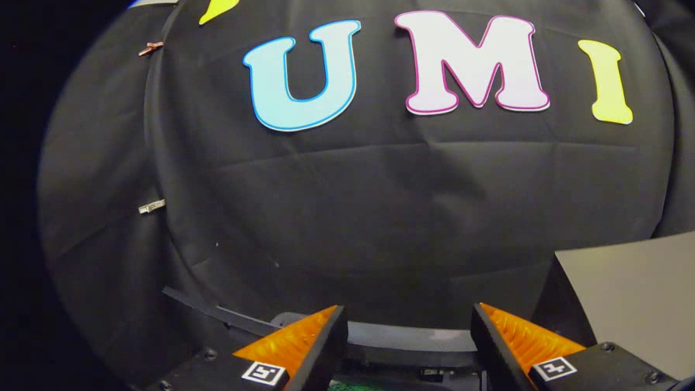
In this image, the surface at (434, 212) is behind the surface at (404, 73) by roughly seven centimetres.
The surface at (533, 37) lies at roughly thirty-seven centimetres from the camera.
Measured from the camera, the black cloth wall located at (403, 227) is sixty centimetres away.
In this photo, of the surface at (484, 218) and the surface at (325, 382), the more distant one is the surface at (484, 218).
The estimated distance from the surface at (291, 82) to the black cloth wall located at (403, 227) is fifty centimetres.
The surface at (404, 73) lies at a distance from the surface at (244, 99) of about forty-two centimetres.
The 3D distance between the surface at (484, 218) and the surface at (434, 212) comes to twelve centimetres.
